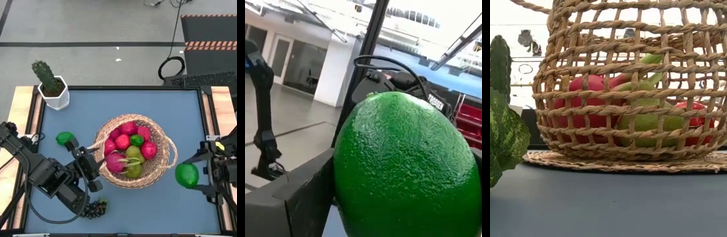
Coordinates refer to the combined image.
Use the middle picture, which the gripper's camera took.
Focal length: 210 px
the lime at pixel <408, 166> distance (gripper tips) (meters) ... 0.033
